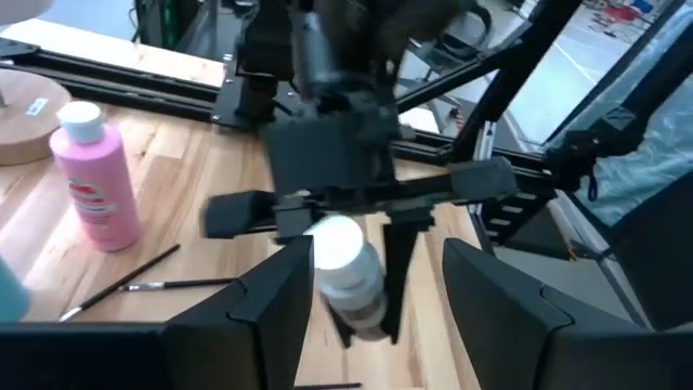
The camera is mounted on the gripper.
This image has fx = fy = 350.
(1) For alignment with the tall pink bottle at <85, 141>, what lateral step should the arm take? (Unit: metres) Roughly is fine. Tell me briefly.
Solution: Looks like 0.22 m left.
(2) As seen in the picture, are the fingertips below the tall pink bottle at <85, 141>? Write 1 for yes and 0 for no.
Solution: 1.
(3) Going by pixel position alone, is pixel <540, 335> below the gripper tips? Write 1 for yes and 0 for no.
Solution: 1.
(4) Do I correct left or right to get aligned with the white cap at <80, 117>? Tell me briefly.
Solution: Left, judging by the image.
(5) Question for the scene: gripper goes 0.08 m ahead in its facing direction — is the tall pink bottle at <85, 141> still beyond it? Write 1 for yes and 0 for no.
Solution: 1
